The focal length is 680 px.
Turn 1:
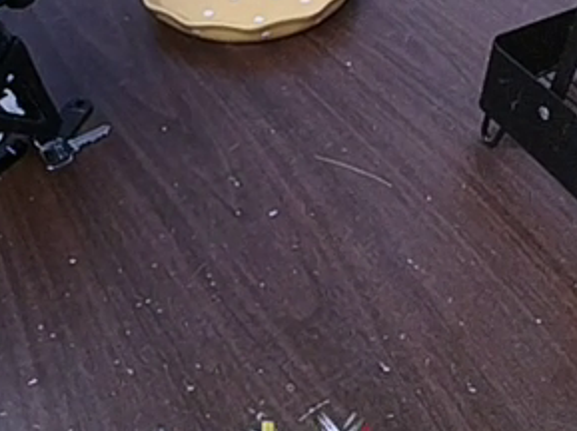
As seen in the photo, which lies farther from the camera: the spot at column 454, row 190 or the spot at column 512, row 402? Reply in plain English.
I'd go with the spot at column 454, row 190.
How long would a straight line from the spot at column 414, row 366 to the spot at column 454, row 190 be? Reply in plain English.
The distance is about 0.125 m.
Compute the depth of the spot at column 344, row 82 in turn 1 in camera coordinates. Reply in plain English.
Its depth is about 0.491 m.
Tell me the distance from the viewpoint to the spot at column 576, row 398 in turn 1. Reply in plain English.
Somewhere near 0.333 m.
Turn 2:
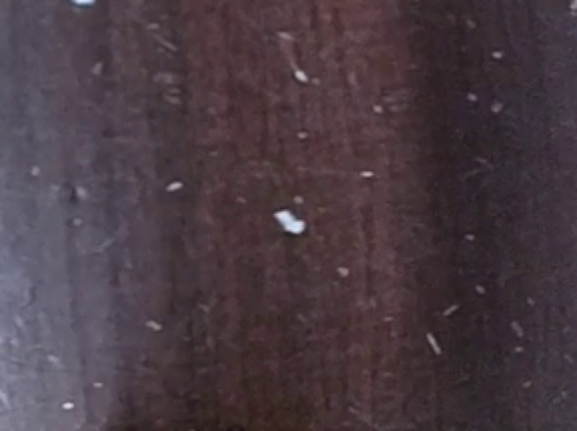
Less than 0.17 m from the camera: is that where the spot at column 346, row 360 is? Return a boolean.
True
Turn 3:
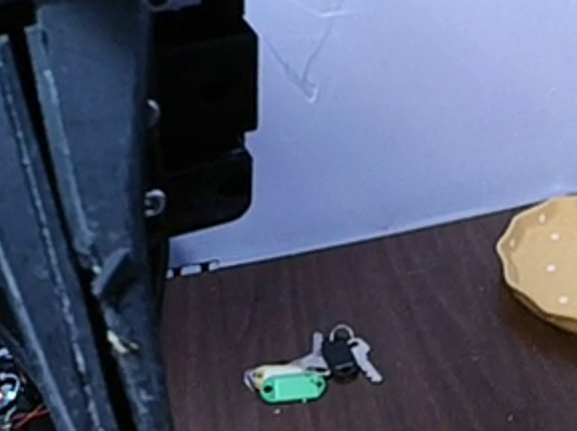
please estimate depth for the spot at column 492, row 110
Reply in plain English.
About 0.706 m.
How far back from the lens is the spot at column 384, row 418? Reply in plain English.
It's 0.471 m away.
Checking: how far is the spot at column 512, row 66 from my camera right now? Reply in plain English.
It's about 0.686 m away.
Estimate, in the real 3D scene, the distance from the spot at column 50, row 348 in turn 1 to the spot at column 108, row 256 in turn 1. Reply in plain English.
Roughly 0.068 m.
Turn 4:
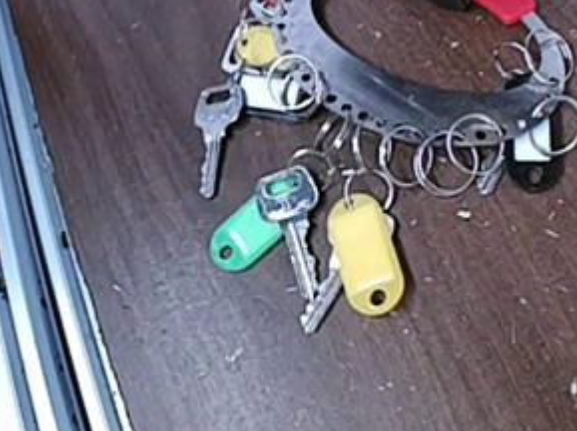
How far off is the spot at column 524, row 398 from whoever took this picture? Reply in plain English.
Somewhere near 0.220 m.
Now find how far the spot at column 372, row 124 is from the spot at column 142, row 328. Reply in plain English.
Somewhere around 0.126 m.
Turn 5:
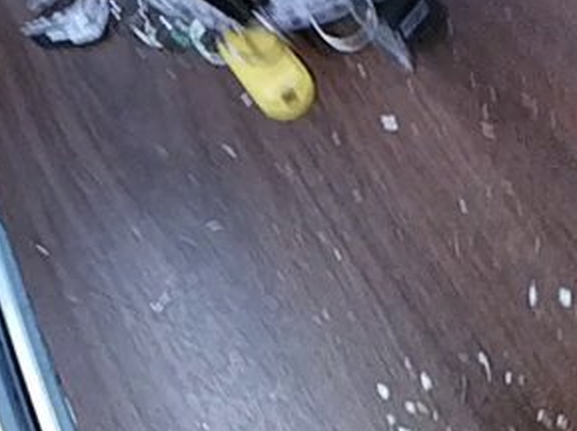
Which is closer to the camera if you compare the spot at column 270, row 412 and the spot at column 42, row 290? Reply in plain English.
The spot at column 270, row 412, by the look of it.
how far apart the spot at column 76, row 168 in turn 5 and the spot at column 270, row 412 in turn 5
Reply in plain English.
Roughly 0.132 m.
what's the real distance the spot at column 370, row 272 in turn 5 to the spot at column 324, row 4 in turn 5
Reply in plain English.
Estimated: 0.099 m.
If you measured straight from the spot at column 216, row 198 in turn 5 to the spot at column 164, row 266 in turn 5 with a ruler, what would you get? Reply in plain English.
Roughly 0.031 m in a straight line.
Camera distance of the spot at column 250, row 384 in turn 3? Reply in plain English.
Close to 0.517 m.
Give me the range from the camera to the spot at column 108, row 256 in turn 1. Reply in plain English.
About 0.400 m from the camera.
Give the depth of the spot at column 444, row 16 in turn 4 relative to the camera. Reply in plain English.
0.282 m or so.
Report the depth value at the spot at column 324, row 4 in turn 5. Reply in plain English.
Looks like 0.241 m.
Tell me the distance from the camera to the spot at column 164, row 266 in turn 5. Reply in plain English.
It's about 0.242 m away.
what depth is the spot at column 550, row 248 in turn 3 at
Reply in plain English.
That's 0.594 m.
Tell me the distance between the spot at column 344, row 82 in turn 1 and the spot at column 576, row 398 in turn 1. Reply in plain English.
Somewhere around 0.274 m.
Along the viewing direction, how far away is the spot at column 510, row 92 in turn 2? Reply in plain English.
About 0.116 m from the camera.
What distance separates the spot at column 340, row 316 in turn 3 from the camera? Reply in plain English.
The spot at column 340, row 316 in turn 3 sits about 0.578 m away.
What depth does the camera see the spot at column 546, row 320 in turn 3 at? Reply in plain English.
I'd estimate 0.528 m.
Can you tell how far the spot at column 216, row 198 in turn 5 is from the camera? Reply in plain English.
It's about 0.243 m away.
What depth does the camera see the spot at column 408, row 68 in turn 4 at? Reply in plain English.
Approximately 0.279 m.
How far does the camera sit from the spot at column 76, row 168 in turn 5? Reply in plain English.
Roughly 0.273 m from the viewpoint.
